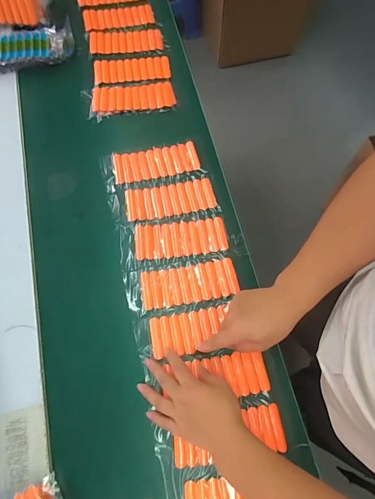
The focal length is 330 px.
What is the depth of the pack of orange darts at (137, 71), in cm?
69.5
